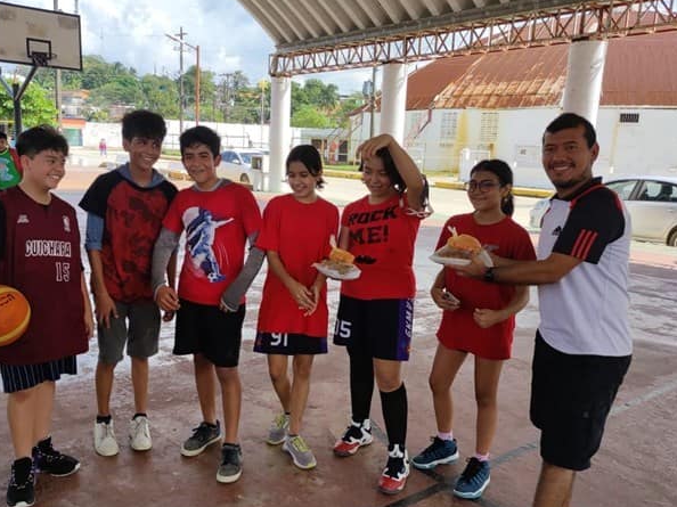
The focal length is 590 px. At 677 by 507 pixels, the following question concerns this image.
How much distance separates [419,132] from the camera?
116 ft

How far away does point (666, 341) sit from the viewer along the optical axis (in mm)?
5649

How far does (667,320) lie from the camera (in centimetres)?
640

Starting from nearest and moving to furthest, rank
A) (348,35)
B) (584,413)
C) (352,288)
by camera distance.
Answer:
1. (584,413)
2. (352,288)
3. (348,35)

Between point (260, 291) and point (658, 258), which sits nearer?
point (260, 291)

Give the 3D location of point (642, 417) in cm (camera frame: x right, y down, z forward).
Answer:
(194, 105, 387)

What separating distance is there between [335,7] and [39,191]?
1464cm

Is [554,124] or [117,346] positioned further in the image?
[117,346]

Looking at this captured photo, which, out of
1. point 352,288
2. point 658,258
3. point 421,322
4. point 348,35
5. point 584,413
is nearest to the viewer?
point 584,413

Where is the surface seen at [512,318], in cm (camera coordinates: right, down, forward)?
(81, 30, 278)

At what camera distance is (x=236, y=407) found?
2.95 meters

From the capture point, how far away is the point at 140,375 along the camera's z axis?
3108mm

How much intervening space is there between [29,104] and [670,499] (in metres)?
35.5

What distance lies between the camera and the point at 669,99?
88.1 feet

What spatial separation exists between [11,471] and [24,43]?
39.6ft

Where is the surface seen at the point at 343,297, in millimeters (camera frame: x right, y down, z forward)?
(24, 224, 2964)

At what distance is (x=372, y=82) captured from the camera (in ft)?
129

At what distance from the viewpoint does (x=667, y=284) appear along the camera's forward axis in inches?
323

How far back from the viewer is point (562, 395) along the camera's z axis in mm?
2205

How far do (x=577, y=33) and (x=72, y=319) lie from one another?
36.0 feet

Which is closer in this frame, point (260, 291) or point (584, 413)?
point (584, 413)

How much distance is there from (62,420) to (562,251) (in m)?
2.82

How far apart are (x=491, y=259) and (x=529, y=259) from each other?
12.5 inches
